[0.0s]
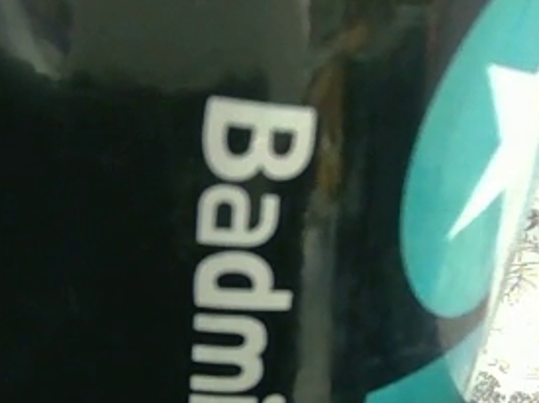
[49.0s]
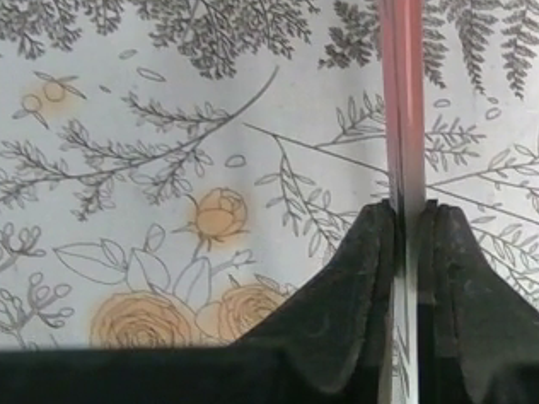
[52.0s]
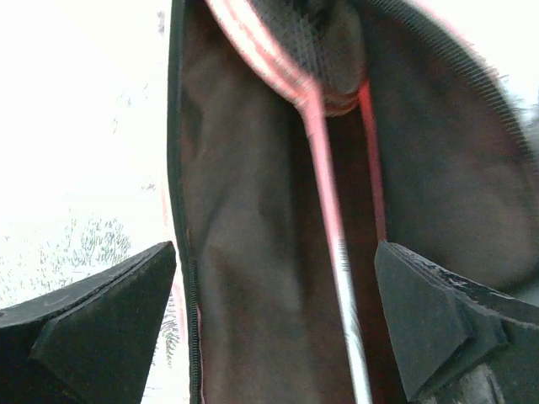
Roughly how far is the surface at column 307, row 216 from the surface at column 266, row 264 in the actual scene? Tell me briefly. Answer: About 5.5 cm apart.
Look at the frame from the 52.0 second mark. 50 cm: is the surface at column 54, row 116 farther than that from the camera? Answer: no
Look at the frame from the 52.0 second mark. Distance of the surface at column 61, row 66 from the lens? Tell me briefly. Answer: 30.9 cm from the camera.
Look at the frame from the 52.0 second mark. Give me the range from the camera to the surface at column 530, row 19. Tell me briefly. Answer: The camera is 45.5 cm from the surface at column 530, row 19.
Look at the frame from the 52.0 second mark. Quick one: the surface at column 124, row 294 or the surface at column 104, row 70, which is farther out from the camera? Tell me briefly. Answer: The surface at column 104, row 70 is further away.
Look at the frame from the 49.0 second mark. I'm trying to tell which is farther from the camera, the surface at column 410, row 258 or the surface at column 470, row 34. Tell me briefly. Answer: Farther: the surface at column 470, row 34
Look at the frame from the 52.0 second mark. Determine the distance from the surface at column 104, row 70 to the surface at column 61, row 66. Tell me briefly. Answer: That's roughly 3.4 cm.
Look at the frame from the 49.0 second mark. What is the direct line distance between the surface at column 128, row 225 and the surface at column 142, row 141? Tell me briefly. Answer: Roughly 3.1 cm in a straight line.
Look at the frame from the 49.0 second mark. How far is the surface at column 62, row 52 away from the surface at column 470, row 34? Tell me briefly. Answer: Somewhere around 13.2 cm.
